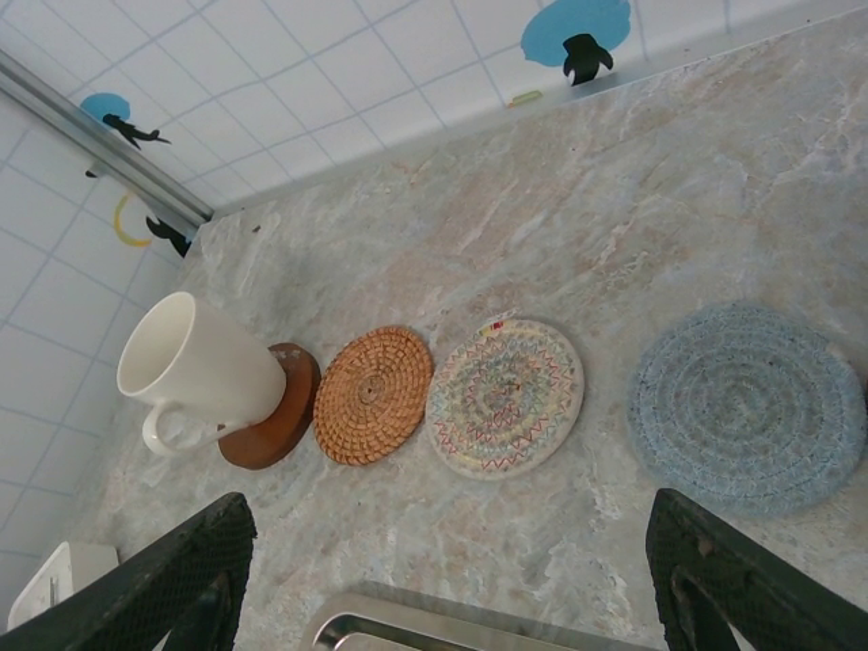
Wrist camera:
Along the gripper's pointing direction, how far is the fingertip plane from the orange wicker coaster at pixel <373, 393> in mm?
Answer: 258 millimeters
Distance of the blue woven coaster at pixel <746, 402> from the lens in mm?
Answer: 253 millimeters
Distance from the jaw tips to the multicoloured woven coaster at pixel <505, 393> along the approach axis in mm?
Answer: 207 millimeters
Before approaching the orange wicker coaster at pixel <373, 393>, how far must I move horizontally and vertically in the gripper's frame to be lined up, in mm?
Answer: left 53 millimeters; down 142 millimeters
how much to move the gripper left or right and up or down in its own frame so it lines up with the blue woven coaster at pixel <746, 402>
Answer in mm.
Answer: right 144 millimeters; down 71 millimeters
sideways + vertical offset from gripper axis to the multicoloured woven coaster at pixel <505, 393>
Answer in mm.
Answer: right 36 millimeters; down 108 millimeters
